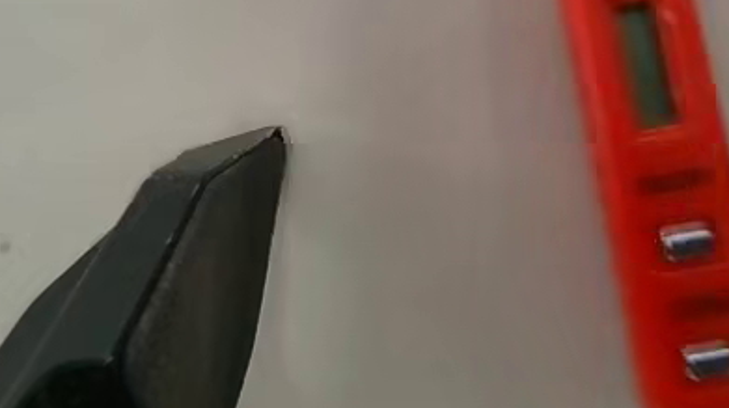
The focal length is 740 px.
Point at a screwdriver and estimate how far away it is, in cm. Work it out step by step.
Location: (707, 369)
Edge pixels: (574, 58), (699, 31)
Apparent span = √((699 - 574)² + (58 - 31)²) = 128 px
Physical span ≈ 1.6 cm
Depth = focal length · physical span / apparent span = 740 · 1.6 / 128 = 9.2 cm
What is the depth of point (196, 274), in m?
0.070
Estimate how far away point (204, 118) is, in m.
0.105
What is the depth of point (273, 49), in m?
0.106
